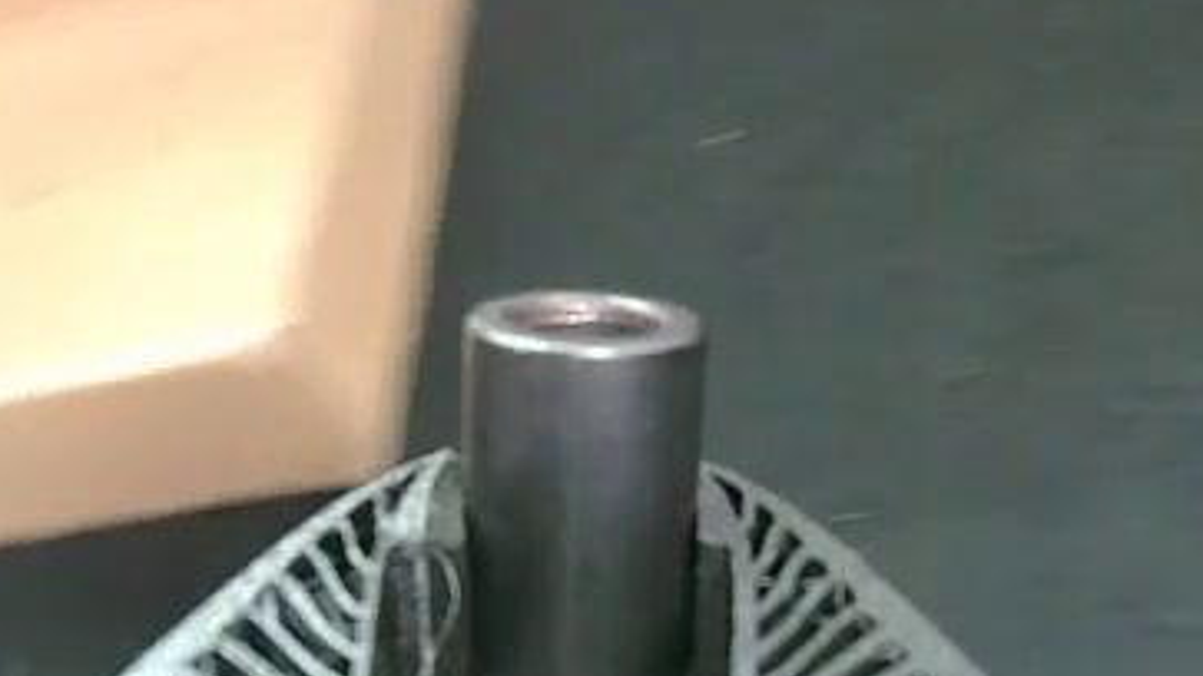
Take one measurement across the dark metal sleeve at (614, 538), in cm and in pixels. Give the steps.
True size ≈ 1.9 cm
Edge pixels: (468, 538), (697, 538)
Size in the image = 697 − 468 = 229 px
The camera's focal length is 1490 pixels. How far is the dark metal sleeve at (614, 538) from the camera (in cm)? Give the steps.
Depth = focal length × true size ÷ size in the image = 1490 × 1.9 ÷ 229 = 12.4 cm
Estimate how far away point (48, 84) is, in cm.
38.0
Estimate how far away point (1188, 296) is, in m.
0.234
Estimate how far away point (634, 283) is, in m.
0.272
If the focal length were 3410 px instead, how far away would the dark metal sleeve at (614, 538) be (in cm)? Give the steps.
Depth = focal length × true size ÷ size in the image = 3410 × 1.9 ÷ 229 = 28.3 cm
